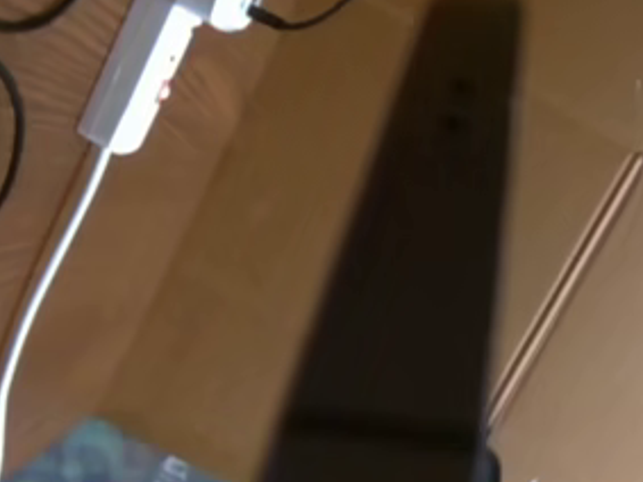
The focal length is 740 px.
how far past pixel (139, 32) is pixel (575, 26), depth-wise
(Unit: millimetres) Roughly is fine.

351 millimetres

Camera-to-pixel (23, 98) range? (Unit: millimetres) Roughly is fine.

423 millimetres

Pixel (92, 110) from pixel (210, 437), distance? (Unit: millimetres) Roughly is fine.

530 millimetres

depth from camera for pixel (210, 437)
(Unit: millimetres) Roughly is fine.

916 millimetres

